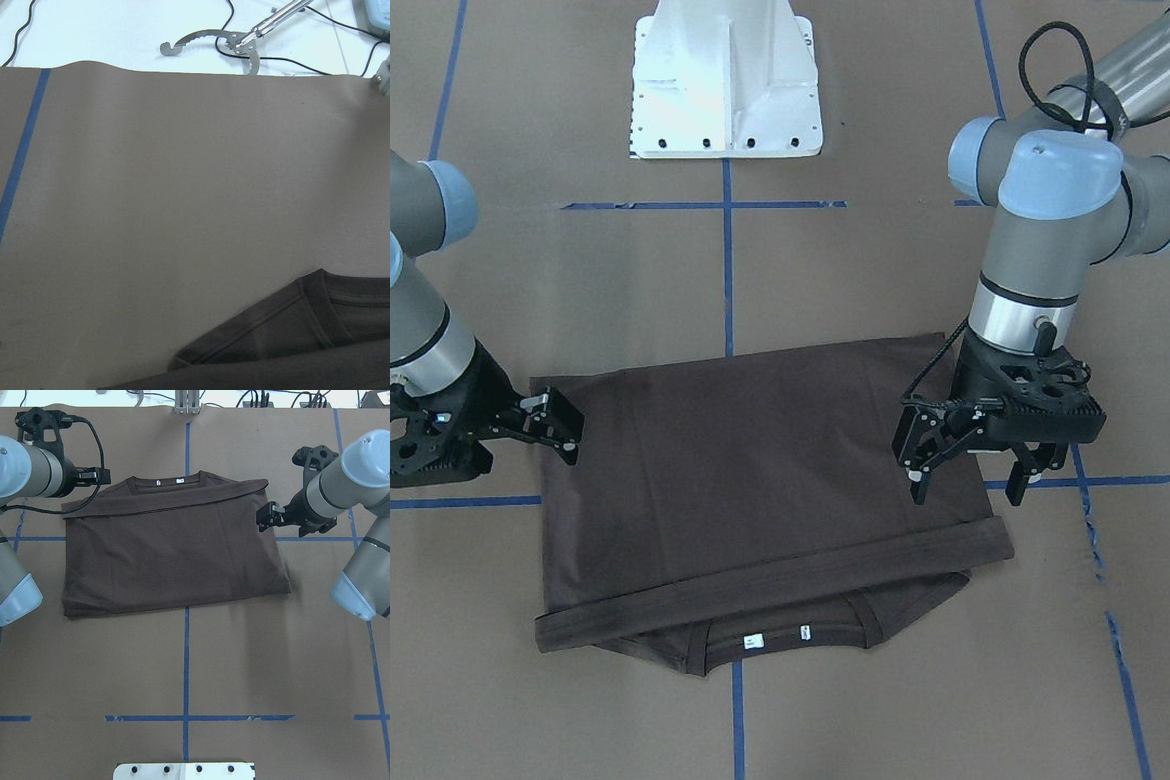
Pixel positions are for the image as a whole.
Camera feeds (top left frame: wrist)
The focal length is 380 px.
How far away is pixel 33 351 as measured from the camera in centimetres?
27.1

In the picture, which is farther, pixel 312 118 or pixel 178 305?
pixel 312 118

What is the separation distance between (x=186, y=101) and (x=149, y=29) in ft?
0.96

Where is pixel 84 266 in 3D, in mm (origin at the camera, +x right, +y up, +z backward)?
(-88, -58, -305)

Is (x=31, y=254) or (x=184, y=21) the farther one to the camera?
(x=184, y=21)

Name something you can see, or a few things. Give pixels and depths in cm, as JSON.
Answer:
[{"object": "shirt", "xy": [335, 342], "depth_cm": 27.9}]

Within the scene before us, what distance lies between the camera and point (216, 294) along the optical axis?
29.6 cm

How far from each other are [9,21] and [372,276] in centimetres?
65.3

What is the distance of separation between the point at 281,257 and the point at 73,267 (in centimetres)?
16.9

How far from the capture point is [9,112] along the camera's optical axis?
0.39 m

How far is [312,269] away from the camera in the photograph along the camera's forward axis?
310mm

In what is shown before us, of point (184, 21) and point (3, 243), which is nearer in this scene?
point (3, 243)

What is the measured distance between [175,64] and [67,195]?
1.087ft

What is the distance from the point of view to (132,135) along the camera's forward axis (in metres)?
0.38

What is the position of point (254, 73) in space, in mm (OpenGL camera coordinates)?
(87, 180, -559)

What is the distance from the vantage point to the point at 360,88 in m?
0.42

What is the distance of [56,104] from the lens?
39.3 centimetres

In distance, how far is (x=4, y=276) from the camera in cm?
29.9
